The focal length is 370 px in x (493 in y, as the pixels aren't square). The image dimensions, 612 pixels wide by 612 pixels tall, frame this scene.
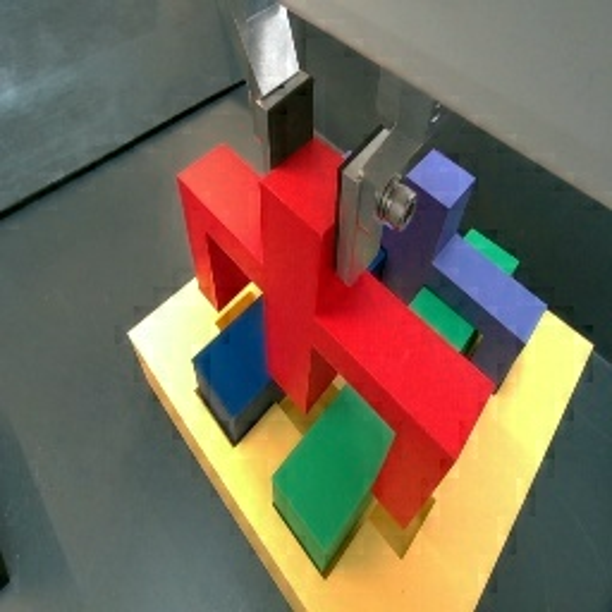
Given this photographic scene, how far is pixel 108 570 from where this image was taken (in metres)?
0.233

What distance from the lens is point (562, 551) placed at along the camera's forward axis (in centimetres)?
24.6

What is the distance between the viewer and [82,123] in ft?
1.346

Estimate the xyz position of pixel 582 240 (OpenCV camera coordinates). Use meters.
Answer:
(0.231, -0.040, 0.301)

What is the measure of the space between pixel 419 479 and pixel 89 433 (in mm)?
242

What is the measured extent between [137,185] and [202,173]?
0.859 feet

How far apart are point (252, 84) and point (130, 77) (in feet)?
1.286

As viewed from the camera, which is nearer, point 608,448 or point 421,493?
point 421,493

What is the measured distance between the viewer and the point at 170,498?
0.254 meters

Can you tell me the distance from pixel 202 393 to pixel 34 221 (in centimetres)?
27.9

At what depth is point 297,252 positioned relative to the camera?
133mm

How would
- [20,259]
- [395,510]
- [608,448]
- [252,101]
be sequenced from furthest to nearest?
[20,259] > [608,448] > [395,510] > [252,101]

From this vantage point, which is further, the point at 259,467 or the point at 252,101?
the point at 259,467

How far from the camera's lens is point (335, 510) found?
17.4 centimetres

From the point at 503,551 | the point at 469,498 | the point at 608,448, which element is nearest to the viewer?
the point at 469,498

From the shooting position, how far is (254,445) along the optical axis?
218 mm

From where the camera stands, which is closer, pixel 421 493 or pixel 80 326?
pixel 421 493

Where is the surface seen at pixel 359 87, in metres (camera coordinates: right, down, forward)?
(0.066, -0.177, 0.402)

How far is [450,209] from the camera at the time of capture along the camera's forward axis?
21.1 centimetres

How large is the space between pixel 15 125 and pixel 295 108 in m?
0.392

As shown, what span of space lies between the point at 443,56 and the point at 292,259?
3.18 inches

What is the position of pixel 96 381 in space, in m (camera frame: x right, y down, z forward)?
(-0.161, 0.045, 0.294)

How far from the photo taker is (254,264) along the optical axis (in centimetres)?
16.2
